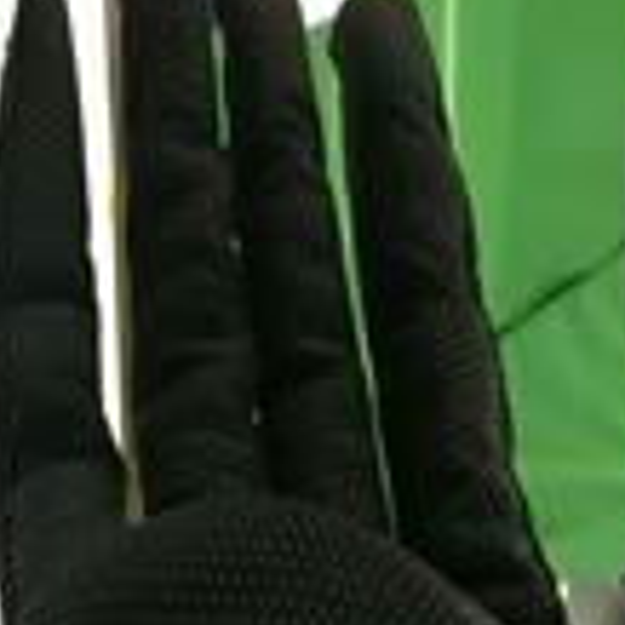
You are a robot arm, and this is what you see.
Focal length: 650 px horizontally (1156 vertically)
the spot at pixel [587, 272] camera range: 1.74m
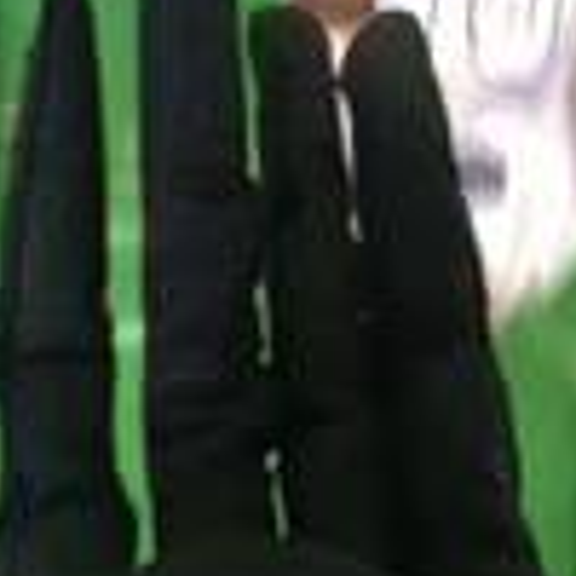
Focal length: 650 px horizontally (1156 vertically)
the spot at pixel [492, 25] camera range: 0.79m
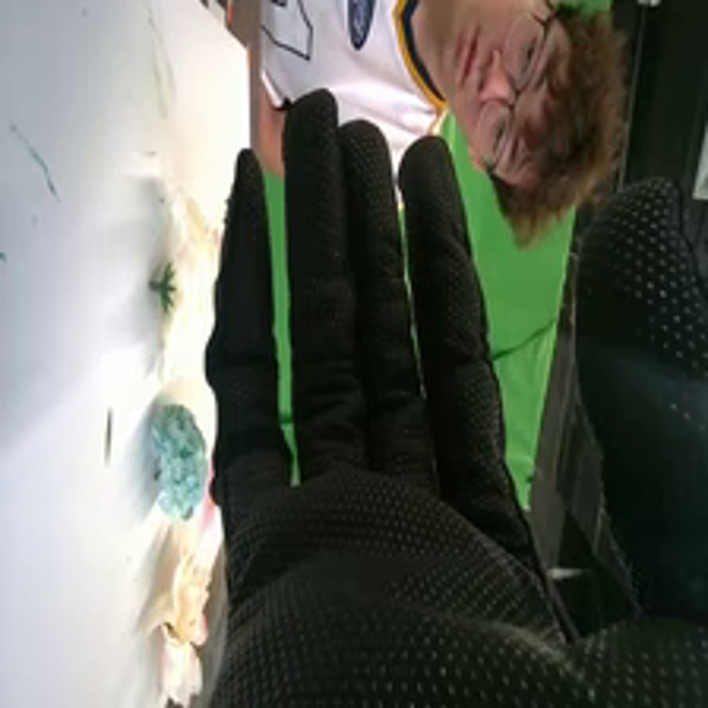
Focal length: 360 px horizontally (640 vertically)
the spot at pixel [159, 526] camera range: 0.26m
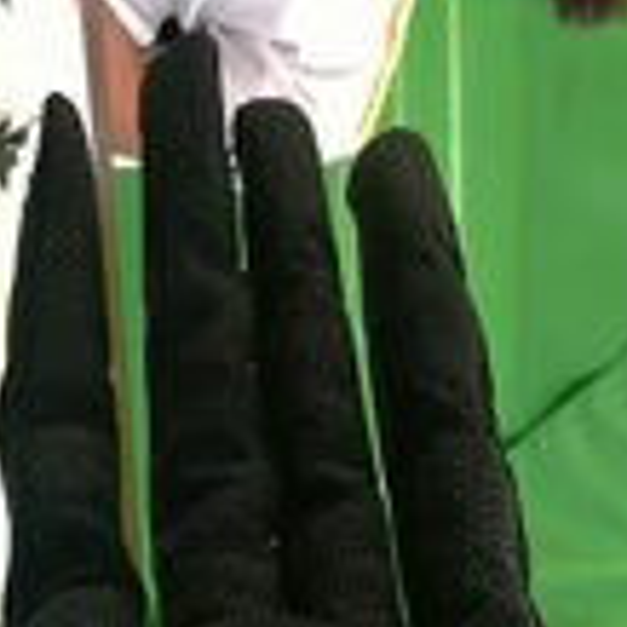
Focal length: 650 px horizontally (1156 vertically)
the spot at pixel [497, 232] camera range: 1.71m
